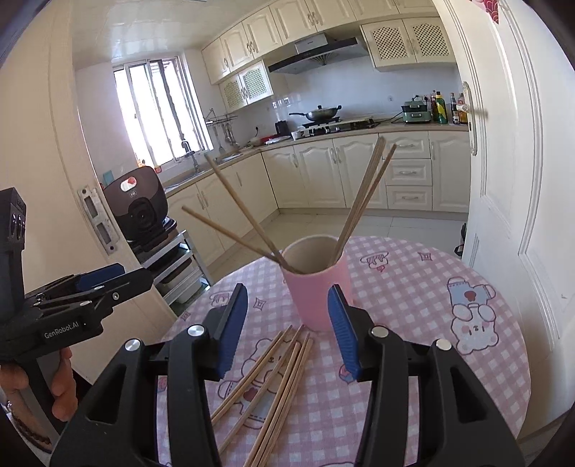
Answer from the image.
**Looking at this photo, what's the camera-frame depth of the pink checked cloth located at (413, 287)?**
Roughly 11.5 inches from the viewpoint.

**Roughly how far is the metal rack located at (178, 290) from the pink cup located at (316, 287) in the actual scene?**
35.1 inches

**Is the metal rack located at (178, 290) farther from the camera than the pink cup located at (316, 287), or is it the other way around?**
The metal rack sits farther back.

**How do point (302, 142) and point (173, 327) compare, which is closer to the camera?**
point (173, 327)

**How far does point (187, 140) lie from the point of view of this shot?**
Roughly 83.8 inches.

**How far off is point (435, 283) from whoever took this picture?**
11.1 inches or so.

